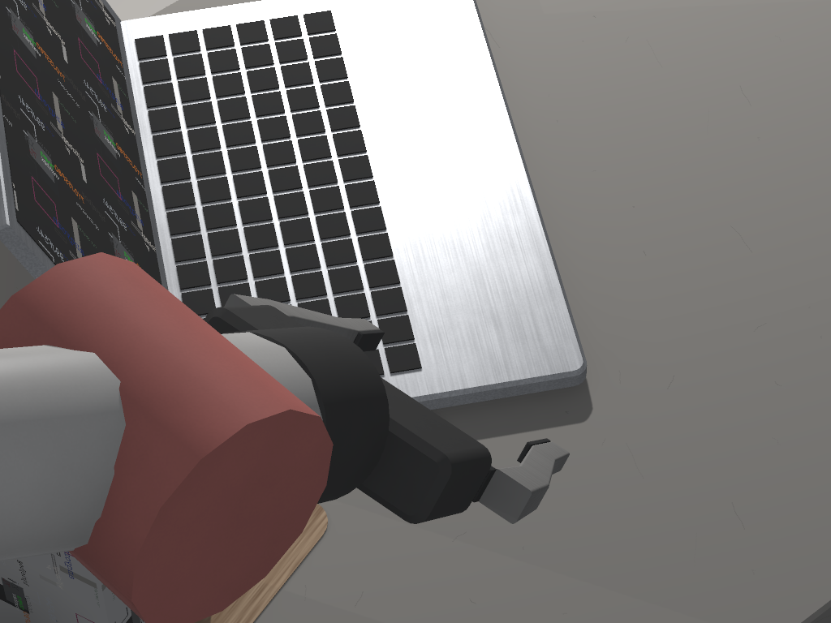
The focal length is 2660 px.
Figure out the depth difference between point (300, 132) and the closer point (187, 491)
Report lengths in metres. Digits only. 0.61
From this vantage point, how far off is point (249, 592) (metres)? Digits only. 1.25
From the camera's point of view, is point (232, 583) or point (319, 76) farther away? point (319, 76)
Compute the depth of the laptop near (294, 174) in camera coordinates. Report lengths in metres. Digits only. 1.41
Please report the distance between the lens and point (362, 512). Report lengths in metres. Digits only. 1.28
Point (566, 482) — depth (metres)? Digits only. 1.29
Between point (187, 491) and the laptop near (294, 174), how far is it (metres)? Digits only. 0.61
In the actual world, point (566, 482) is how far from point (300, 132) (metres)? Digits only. 0.26
